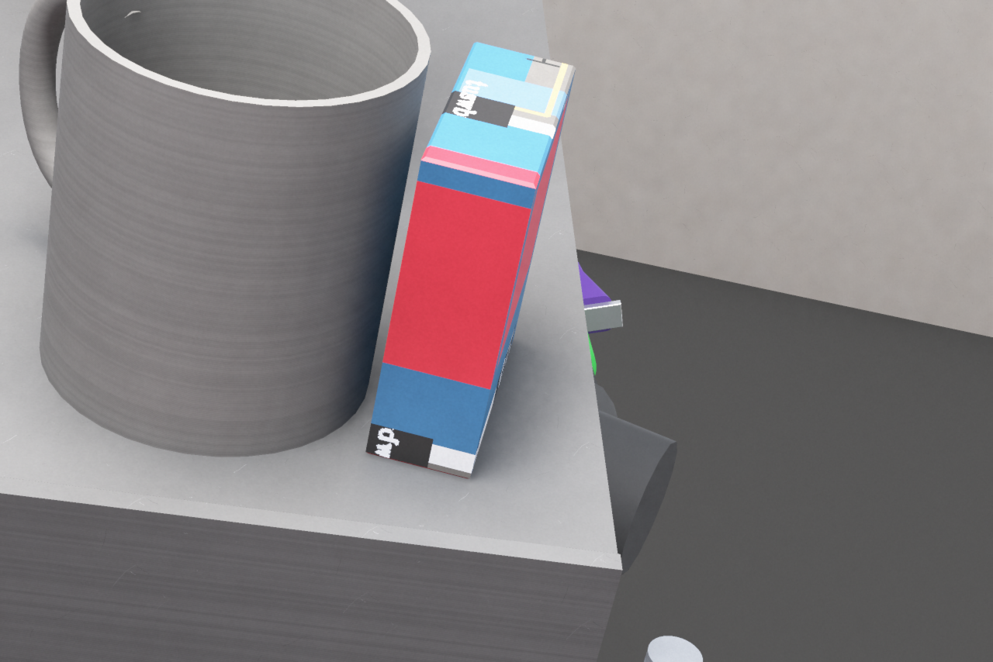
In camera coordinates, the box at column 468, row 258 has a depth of 48.1 cm.
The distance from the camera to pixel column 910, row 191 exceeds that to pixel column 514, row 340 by 320.3 cm.
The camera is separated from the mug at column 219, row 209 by 46.4 cm.
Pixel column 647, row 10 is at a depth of 363.7 cm.
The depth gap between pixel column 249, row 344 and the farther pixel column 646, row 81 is 322.4 cm.
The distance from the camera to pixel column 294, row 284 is 48.1 cm.
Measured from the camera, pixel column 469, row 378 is 49.9 cm away.
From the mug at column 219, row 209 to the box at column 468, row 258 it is 6.0 cm.
